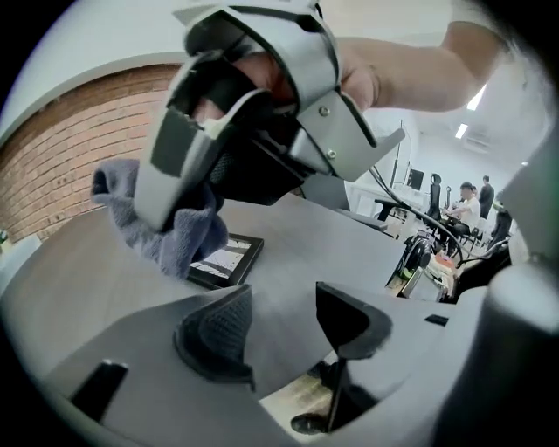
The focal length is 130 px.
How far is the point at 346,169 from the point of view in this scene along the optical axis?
0.282 ft

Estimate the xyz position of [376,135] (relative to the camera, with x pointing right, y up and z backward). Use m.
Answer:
(0.075, 0.068, -0.080)

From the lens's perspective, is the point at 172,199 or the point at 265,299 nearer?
the point at 172,199

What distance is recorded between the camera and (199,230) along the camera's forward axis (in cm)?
9.1

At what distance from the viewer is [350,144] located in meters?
0.077

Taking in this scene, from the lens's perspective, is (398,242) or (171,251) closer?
(171,251)

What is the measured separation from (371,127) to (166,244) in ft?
0.617

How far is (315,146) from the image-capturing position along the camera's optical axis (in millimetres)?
80

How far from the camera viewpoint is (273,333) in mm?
105

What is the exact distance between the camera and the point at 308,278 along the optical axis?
0.567 ft

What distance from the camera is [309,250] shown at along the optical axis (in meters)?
0.232

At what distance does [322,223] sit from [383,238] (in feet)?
0.512

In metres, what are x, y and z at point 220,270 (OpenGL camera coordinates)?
(-0.083, -0.068, -0.166)

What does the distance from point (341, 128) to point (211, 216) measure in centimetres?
11.3

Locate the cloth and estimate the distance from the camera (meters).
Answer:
[170, 231], 0.085 meters

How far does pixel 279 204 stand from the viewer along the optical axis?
1.464 ft

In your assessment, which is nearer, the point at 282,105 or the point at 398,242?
the point at 282,105

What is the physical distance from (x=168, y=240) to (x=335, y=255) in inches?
9.27
